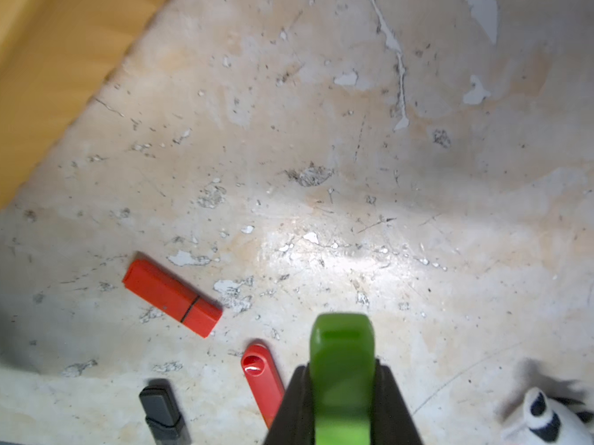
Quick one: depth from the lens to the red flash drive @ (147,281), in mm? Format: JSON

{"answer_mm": 163}

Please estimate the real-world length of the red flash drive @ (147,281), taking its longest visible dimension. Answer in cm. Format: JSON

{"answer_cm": 5.4}

